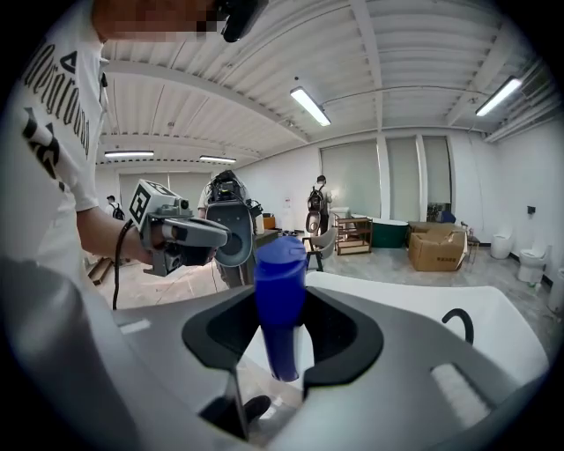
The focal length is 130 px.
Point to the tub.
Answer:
(424, 299)

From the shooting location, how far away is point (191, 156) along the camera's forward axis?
3860mm

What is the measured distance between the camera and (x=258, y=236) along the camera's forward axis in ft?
4.83

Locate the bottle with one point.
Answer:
[280,263]

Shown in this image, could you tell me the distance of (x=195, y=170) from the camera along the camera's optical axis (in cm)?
452.8

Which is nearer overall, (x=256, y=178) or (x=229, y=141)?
(x=229, y=141)

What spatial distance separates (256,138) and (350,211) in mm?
3354

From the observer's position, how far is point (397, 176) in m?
2.60

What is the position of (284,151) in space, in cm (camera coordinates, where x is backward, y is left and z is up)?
(-400.0, -1.6, 232.8)

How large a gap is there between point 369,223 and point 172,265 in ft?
9.86

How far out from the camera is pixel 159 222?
0.16 meters

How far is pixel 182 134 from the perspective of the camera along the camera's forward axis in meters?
2.37

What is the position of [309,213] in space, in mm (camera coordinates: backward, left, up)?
(-2808, -557, 199)

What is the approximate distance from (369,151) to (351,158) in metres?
0.52

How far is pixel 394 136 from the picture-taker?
2337 millimetres

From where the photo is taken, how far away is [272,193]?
4770mm

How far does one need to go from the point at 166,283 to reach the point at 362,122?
5299mm

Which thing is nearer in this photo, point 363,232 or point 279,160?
point 363,232

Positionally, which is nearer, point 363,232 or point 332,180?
point 363,232
